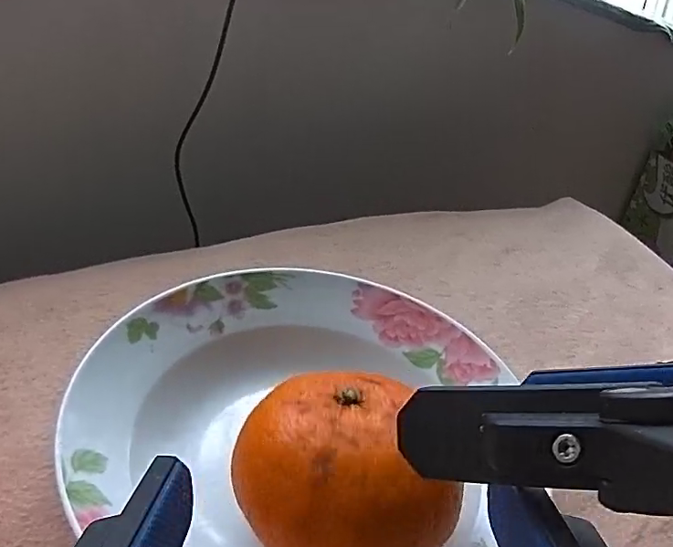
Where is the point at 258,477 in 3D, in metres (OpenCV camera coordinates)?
(-0.021, 0.055, 0.146)

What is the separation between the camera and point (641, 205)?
780 mm

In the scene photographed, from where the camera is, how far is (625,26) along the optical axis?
583 mm

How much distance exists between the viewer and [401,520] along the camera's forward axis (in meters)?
0.137

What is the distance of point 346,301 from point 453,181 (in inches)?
14.68

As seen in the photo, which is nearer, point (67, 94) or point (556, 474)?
point (556, 474)

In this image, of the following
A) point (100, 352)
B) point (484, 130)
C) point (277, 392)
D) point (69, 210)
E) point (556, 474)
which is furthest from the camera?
point (484, 130)

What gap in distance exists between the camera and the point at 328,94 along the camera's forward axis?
0.463 m

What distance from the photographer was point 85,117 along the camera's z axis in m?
0.370

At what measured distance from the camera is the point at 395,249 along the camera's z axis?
0.355 metres

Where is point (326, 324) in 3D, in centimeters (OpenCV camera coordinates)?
(-0.5, 2.3, 25.3)

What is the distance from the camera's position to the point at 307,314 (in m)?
0.253

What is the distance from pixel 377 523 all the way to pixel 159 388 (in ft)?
0.368

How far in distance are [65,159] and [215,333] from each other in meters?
0.236

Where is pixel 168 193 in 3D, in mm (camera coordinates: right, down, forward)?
(-136, -66, 438)

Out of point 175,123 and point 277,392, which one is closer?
point 277,392

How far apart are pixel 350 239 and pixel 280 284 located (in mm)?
109

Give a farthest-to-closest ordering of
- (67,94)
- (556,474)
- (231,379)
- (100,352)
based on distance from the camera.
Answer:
(67,94), (231,379), (100,352), (556,474)

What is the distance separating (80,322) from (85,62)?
0.205 m

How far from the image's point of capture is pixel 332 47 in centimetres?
44.0

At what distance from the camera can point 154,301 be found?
227 millimetres

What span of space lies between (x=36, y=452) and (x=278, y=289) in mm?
127

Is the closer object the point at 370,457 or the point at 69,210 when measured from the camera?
the point at 370,457
